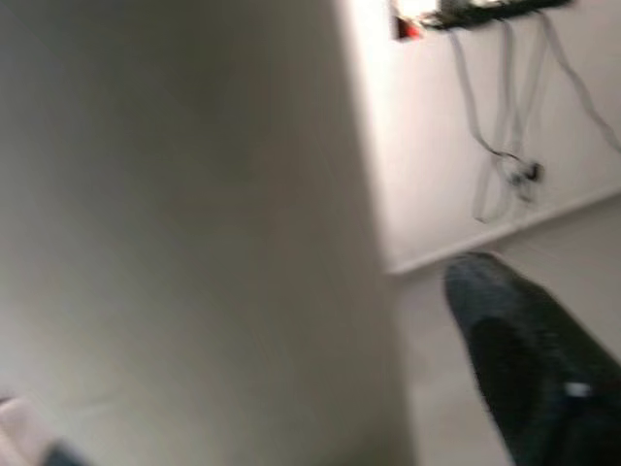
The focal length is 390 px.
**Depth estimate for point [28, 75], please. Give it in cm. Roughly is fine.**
11 centimetres

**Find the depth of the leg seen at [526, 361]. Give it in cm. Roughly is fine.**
7 centimetres

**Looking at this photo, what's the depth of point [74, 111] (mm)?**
119 millimetres

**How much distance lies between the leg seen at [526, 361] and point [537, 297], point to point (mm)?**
12 millimetres

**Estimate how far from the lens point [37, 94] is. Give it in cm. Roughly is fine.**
12 centimetres

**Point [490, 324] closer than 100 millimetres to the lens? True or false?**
true

